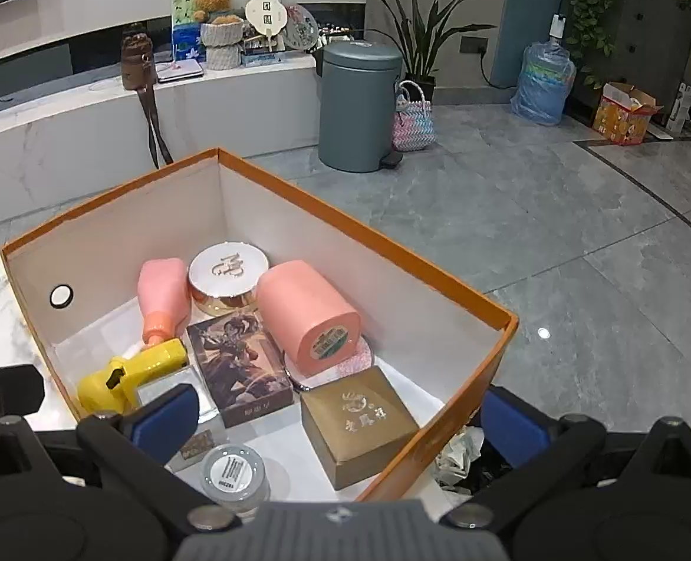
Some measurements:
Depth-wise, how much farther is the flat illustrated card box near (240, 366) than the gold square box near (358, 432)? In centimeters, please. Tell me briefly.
I'd say 5.6 cm.
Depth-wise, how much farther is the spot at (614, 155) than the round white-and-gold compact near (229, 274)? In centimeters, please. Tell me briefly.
I'd say 143.4 cm.
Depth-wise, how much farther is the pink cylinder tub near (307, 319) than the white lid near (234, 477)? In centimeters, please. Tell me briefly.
I'd say 5.4 cm.
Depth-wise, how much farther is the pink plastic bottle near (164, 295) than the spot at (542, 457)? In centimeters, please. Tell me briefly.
I'd say 25.7 cm.
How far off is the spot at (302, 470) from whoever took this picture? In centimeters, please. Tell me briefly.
Somewhere near 27.6 cm.
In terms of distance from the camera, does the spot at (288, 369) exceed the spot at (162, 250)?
no
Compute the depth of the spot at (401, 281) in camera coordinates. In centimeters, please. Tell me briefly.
Roughly 29.0 cm from the viewpoint.
